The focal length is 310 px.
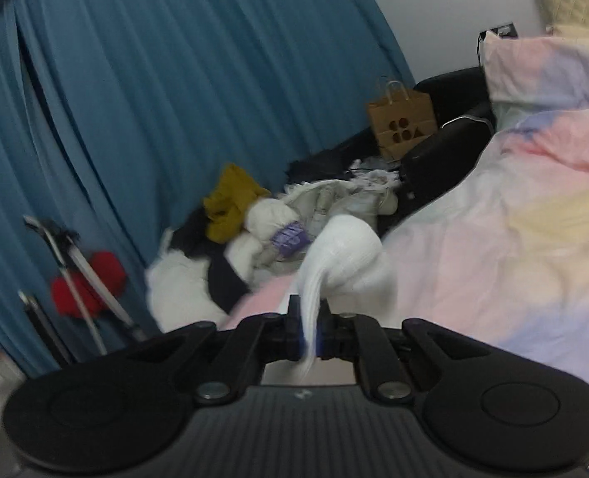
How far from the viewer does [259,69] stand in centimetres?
137.9

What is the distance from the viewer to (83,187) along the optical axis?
1.248 metres

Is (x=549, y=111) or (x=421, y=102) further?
(x=421, y=102)

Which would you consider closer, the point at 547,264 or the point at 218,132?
the point at 547,264

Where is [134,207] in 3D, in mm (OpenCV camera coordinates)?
(-746, -143, 1310)

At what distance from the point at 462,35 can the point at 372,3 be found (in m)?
0.636

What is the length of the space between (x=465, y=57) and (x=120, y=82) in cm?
169.3

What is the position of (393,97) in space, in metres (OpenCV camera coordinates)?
(0.482, -0.695, 1.354)

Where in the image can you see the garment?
(349, 252)

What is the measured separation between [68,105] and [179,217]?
82.5cm

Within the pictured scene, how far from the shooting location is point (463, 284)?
1.197 ft

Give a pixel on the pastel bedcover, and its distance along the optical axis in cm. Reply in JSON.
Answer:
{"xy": [529, 236], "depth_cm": 35.7}

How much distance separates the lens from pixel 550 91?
1.647 ft

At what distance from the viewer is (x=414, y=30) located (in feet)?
4.389

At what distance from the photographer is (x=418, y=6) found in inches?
46.65

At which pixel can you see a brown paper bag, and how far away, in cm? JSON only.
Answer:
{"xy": [402, 121], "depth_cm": 135.1}

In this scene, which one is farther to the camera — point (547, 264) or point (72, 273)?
point (72, 273)

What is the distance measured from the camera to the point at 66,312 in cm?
117.5

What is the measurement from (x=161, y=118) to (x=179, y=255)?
646 millimetres

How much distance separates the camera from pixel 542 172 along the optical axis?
17.77 inches
